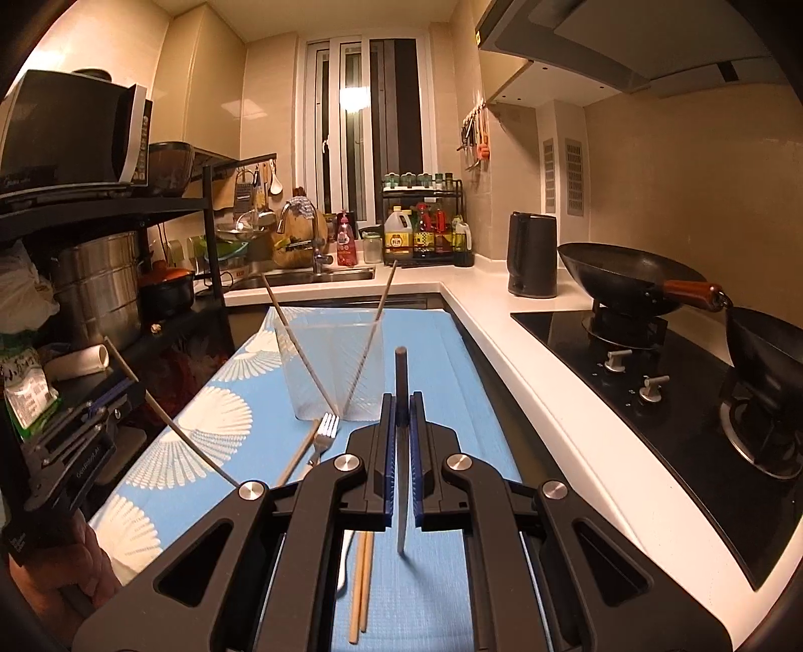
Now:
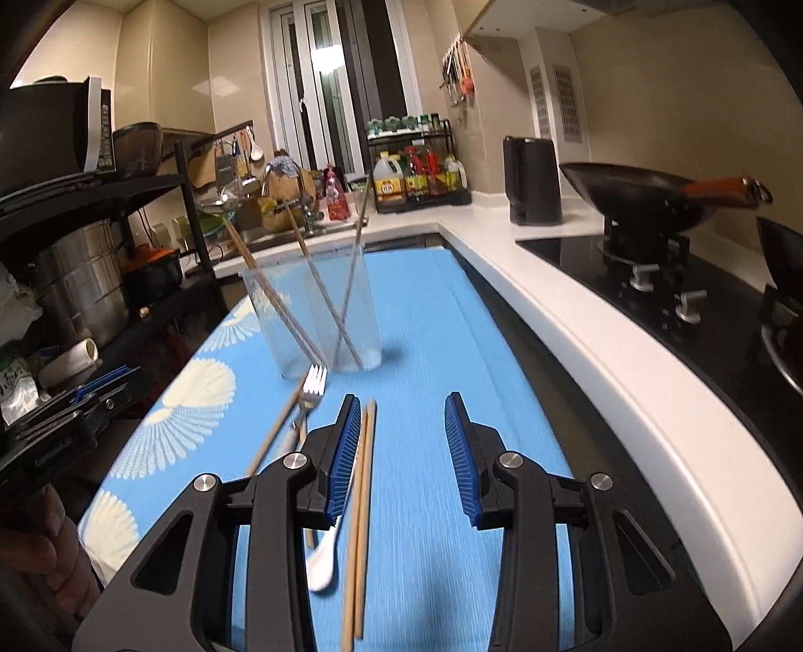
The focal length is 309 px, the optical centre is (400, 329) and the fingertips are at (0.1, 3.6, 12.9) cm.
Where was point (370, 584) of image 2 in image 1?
[373, 588]
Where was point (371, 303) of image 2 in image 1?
[382, 360]
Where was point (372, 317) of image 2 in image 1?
[382, 373]
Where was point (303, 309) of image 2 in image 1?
[321, 361]
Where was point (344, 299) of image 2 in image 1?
[360, 359]
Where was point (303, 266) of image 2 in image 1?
[329, 328]
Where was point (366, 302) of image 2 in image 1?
[378, 360]
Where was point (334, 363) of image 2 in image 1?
[344, 412]
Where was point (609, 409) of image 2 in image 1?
[570, 472]
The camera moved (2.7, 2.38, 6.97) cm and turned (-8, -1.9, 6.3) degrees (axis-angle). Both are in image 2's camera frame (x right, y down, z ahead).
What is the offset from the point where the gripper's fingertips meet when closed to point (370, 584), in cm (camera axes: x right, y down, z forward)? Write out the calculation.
Same point in image 1: (373, 588)
Lens distortion: too large to triangulate
Depth by eye ≈ 15.5 cm
Right of the camera ≈ -2.1 cm
Down from the camera ≈ 17.2 cm
Offset = (right, down, depth) - fingertips = (-2.1, 17.2, 15.5) - (0.1, 3.6, 12.9) = (-2.2, 13.6, 2.6) cm
Is that point where the fingertips would close? no
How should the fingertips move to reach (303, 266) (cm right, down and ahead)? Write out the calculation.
Same point in image 1: (329, 328)
Lens distortion: too large to triangulate
Depth by eye ≈ 32.1 cm
Right of the camera ≈ -10.6 cm
Down from the camera ≈ -6.9 cm
Offset = (right, down, depth) - fingertips = (-10.6, -6.9, 32.1) - (0.1, 3.6, 12.9) = (-10.7, -10.5, 19.2) cm
Is that point where the fingertips would close? no
